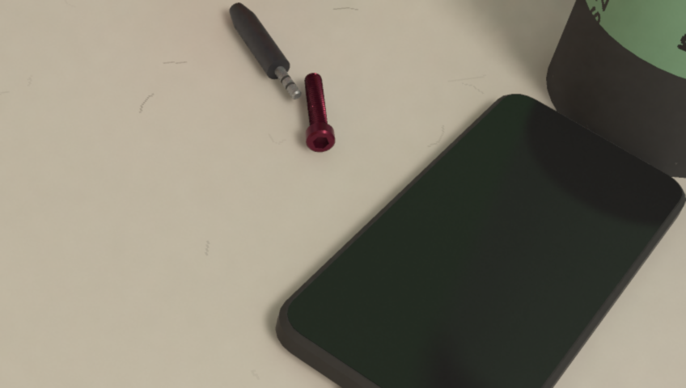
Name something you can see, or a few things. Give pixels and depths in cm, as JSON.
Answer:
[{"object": "plug", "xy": [263, 47], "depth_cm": 44.1}]

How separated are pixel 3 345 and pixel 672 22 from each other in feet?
0.734

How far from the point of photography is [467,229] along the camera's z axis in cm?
39.7

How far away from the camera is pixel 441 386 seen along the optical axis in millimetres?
351

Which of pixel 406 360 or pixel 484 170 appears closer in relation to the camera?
pixel 406 360

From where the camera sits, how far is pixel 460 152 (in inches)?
16.65

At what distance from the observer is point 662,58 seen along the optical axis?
0.423m

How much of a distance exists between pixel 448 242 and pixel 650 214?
0.073 metres

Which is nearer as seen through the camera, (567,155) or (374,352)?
(374,352)

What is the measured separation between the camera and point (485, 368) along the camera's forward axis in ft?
1.177

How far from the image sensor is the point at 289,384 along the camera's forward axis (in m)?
0.350

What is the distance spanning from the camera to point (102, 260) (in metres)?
0.367

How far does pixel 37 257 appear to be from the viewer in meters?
0.363

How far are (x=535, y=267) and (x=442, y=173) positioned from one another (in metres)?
0.044

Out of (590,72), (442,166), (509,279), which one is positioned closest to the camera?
(509,279)

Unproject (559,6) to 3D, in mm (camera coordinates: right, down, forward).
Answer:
(84, -72, 514)

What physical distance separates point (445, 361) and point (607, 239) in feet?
0.263

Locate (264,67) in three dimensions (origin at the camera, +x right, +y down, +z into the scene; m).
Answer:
(-0.026, -0.042, 0.439)
